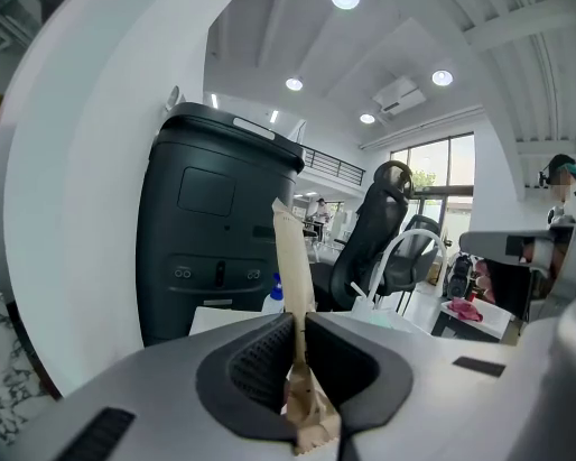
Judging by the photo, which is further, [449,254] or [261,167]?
[449,254]

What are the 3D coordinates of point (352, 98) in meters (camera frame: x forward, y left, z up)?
(4.216, -1.928, 4.081)

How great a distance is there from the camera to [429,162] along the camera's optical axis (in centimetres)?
378.5

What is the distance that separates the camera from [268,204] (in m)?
0.566

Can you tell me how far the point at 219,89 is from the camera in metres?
4.247

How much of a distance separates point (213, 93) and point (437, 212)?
7503 millimetres

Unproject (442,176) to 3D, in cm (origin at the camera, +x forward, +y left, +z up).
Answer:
(342.7, -409.2, 146.6)

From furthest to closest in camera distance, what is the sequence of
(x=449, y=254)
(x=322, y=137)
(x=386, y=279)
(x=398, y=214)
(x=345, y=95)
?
(x=322, y=137), (x=345, y=95), (x=449, y=254), (x=386, y=279), (x=398, y=214)

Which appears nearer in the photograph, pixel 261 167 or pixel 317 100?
pixel 261 167

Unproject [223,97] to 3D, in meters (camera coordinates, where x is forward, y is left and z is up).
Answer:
(4.431, 2.087, 4.245)

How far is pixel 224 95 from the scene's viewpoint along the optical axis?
14.564 feet

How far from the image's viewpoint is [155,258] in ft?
1.357

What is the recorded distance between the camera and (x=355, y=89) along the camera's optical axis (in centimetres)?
387.4

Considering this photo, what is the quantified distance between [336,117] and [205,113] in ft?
20.139

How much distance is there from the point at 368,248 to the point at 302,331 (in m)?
0.775

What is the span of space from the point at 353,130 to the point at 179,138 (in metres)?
6.455

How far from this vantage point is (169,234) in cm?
42.5

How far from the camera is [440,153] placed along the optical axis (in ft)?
11.287

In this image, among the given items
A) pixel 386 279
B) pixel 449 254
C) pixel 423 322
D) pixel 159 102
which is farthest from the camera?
pixel 449 254

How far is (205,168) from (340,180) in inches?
227.48

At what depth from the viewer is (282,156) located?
549 millimetres

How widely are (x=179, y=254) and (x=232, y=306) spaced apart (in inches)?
9.89

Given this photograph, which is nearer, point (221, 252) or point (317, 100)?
point (221, 252)
